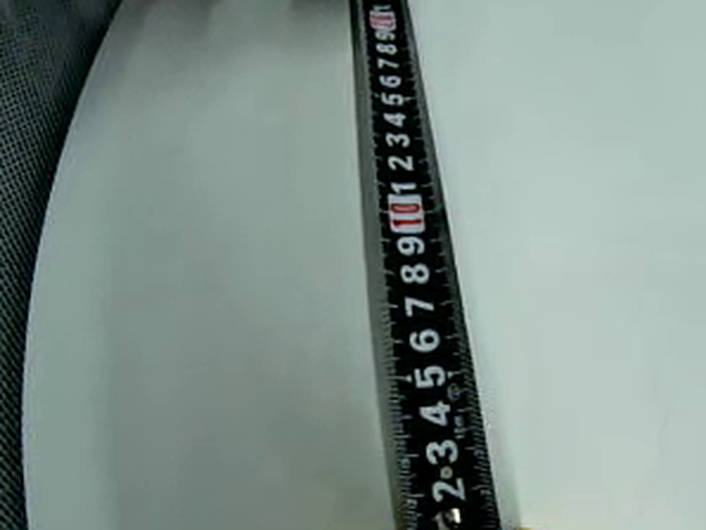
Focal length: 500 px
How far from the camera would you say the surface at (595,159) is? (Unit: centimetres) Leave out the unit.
15
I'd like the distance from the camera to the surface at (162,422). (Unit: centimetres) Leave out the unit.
15
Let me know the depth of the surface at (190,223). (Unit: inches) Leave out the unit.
7
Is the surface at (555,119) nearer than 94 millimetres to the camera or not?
no
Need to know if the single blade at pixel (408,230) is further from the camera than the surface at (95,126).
no
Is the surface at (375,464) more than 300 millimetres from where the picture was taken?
no
